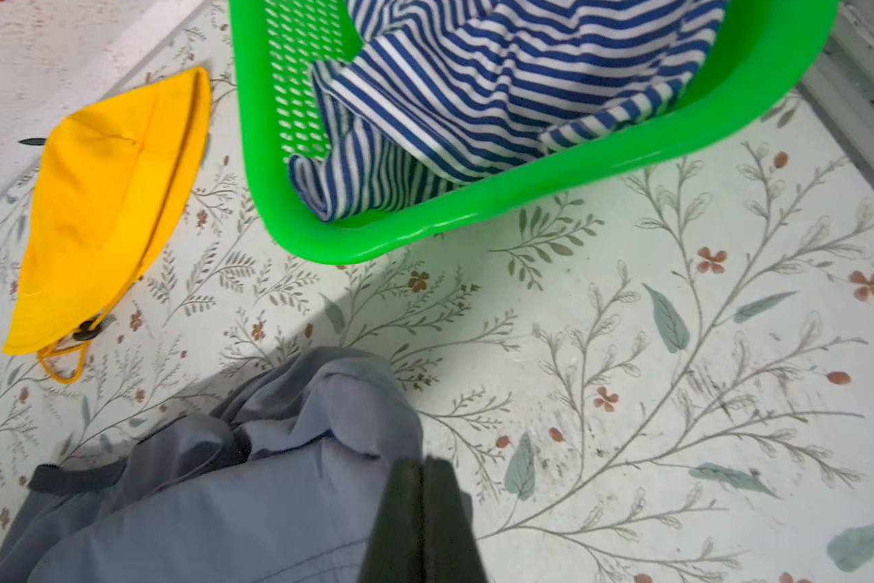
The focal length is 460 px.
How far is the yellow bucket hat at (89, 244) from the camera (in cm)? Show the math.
True size ≈ 28.4 cm
Opposite edges: (45, 368), (147, 87)
Size in pixels = √((147 - 45)² + (368 - 87)²) = 299 px
Depth = focal length · true size / size in pixels = 460 · 28.4 / 299 = 43.7 cm
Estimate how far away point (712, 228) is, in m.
0.241
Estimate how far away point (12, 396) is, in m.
0.477
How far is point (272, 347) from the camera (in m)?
0.347
